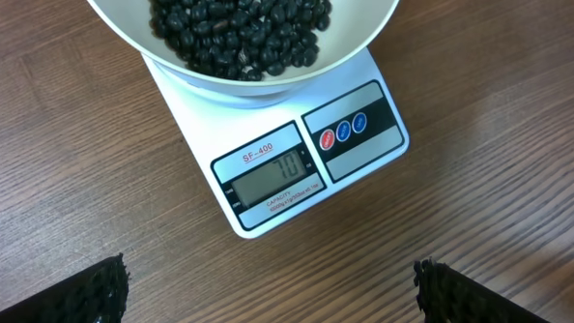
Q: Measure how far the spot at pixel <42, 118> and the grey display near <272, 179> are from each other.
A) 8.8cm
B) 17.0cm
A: B) 17.0cm
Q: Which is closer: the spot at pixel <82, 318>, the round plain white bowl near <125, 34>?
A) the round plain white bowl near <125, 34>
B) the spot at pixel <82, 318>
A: B) the spot at pixel <82, 318>
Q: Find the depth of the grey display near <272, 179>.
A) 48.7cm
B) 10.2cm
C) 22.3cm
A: C) 22.3cm
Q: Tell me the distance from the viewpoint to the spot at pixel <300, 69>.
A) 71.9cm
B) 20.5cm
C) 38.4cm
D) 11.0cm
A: B) 20.5cm
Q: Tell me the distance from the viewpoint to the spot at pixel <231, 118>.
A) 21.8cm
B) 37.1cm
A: A) 21.8cm
